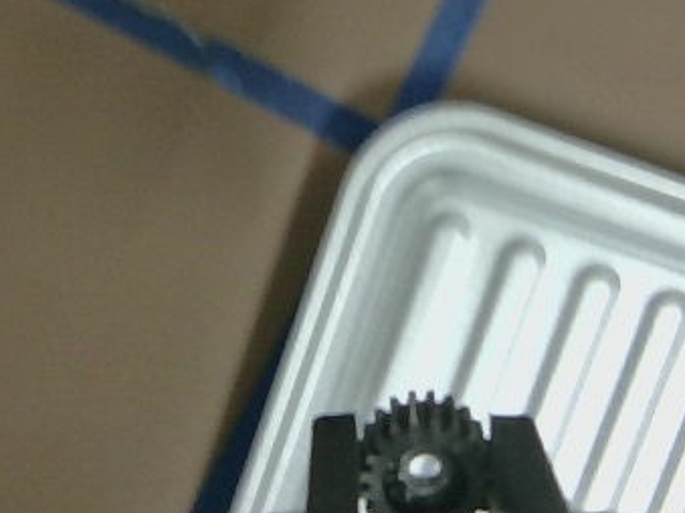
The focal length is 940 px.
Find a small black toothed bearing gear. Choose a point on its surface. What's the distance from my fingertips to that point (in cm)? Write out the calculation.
Where the fingertips would meet: at (422, 473), depth ≈ 16.0 cm
Small black toothed bearing gear: at (423, 447), depth ≈ 14.4 cm
Ahead = object depth − fingertip depth = 14.4 − 16.0 = -1.6 cm
Right of the fingertips ≈ -0.1 cm
Down from the fingertips ≈ -1.0 cm
Total distance = √(ahead² + right² + down²) = √((-1.6)² + (-0.1)² + (-1.0)²) = 1.9 cm
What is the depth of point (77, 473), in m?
0.23
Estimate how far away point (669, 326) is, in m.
0.24
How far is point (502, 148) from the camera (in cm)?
22.7
